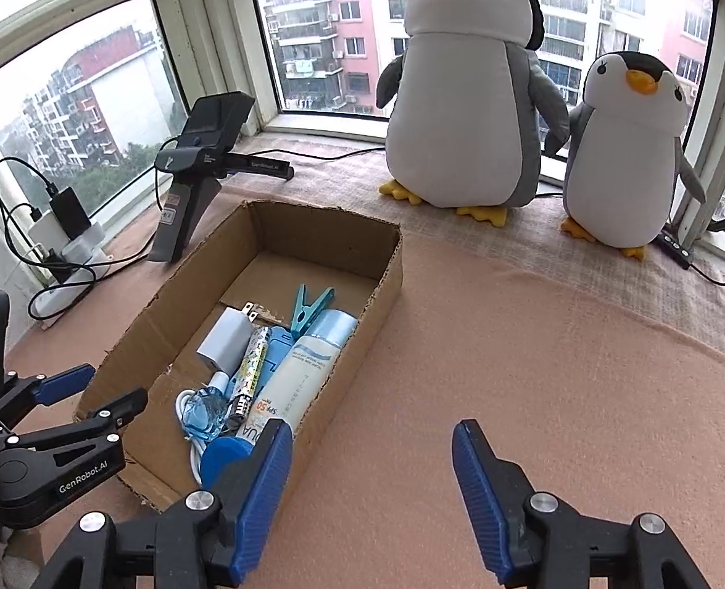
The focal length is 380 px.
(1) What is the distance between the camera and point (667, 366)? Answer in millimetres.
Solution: About 247 mm.
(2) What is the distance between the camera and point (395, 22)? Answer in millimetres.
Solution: About 423 mm.
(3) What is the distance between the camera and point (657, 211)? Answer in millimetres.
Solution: About 289 mm.
